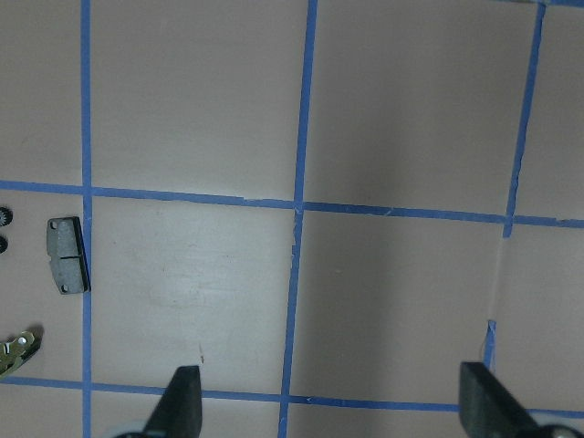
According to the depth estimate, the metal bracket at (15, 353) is 48.1 cm from the camera.
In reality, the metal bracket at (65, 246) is 3.8 cm wide.
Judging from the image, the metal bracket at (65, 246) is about 8.7 cm long.
